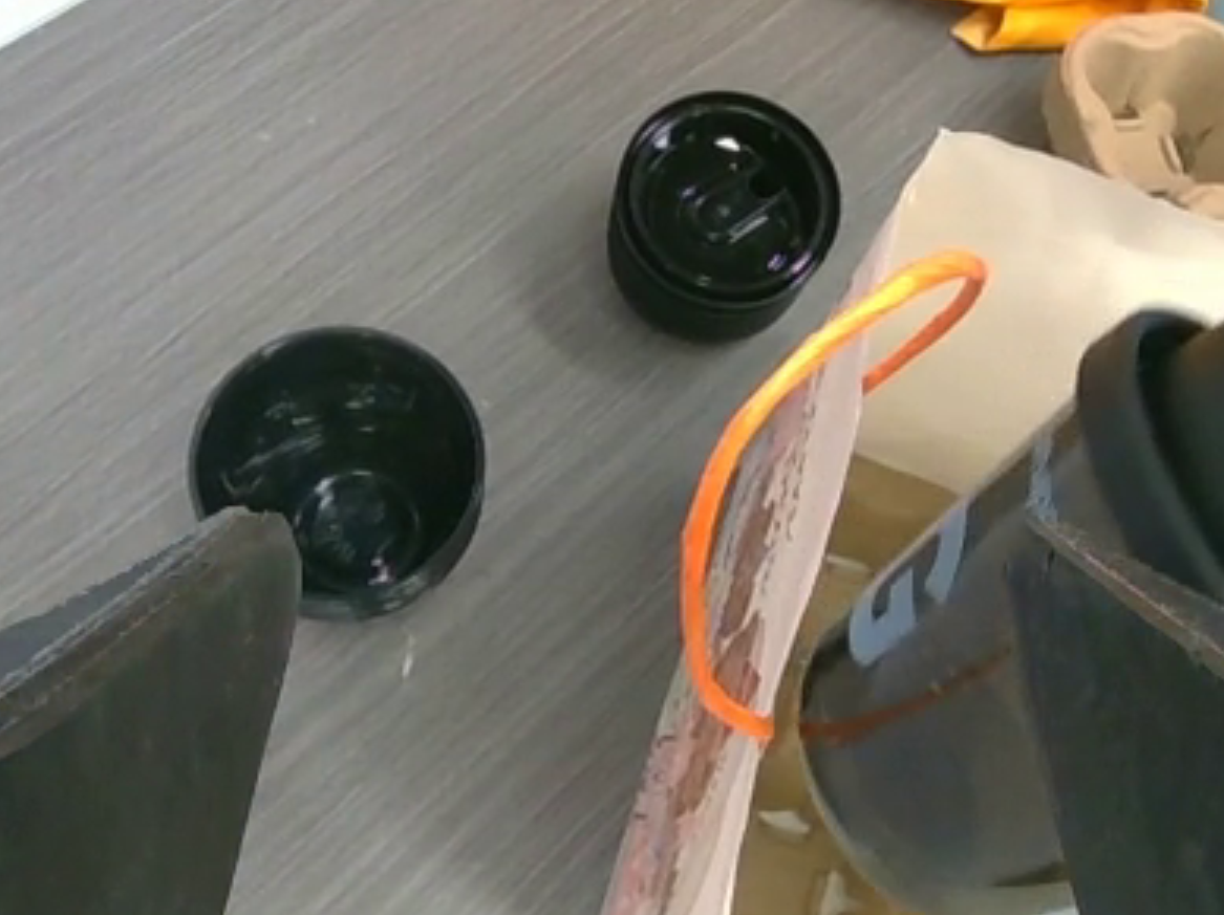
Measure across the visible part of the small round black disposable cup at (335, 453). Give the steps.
True span ≈ 9.2 cm
Opposite edges: (241, 365), (454, 565)
Apparent span = √((454 − 241)² + (565 − 365)²) = 292 px
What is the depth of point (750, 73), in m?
0.60
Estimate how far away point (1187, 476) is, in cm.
16.4
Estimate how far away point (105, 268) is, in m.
0.52
